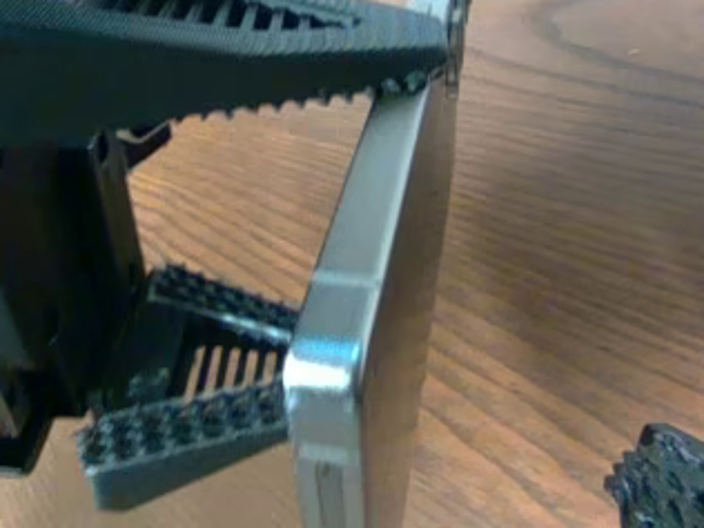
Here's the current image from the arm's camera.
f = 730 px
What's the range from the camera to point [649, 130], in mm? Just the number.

337

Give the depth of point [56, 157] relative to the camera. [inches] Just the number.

5.7

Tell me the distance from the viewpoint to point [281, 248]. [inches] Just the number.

16.6

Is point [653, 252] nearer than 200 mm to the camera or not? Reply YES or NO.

NO

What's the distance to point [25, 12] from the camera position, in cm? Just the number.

8.9

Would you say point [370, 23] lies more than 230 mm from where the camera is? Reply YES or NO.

NO

